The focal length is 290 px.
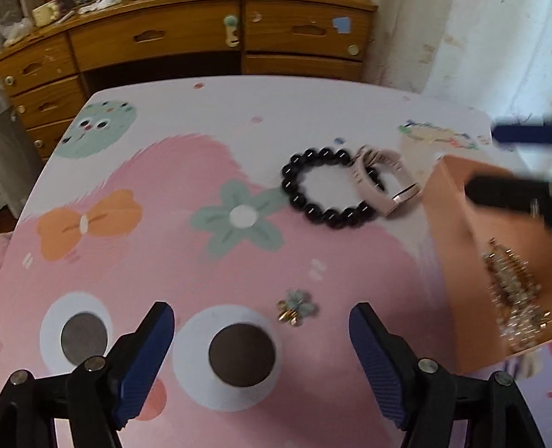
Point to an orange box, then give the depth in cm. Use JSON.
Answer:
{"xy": [446, 215], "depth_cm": 20.4}

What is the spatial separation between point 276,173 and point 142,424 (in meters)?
0.222

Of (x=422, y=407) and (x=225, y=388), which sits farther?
(x=225, y=388)

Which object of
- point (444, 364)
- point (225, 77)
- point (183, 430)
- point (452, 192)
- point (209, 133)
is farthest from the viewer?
point (225, 77)

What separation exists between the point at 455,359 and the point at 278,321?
13.7cm

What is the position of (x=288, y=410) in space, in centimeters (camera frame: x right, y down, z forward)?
(0.9, 11.0, 14.4)

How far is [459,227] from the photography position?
18.5 centimetres

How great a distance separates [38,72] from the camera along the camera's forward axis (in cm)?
56.1

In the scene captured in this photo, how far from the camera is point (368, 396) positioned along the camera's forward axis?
0.493 feet

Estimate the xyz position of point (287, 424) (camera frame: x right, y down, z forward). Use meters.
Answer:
(0.009, 0.118, 0.139)

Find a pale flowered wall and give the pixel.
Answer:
[516, 34]

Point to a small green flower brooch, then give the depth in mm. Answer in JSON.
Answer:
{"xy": [296, 312], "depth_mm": 181}

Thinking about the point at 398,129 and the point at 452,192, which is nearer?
the point at 452,192

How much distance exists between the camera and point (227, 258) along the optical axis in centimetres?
20.1

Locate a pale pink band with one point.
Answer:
[390,164]

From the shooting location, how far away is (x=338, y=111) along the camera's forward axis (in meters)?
0.320

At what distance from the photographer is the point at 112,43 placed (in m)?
0.572

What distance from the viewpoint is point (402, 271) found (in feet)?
0.666

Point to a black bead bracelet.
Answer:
(291, 192)

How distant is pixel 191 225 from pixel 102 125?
0.204 m

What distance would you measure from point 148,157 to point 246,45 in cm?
56.3

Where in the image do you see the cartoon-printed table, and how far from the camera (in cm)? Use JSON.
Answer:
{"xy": [186, 271], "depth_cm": 19.2}

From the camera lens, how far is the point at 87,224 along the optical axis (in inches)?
8.21
